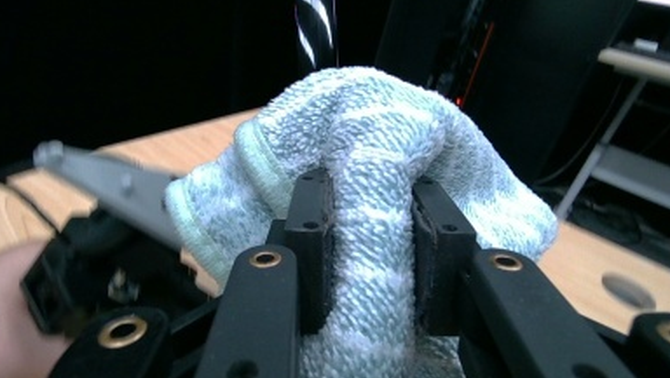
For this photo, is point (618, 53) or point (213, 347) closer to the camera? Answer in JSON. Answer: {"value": "point (213, 347)"}
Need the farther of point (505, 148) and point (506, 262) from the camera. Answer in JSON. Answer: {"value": "point (505, 148)"}
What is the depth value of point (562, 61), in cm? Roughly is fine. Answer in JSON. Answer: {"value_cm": 142}
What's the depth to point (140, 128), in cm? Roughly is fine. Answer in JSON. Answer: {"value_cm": 119}
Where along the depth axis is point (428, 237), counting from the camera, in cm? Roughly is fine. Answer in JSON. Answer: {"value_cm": 8}
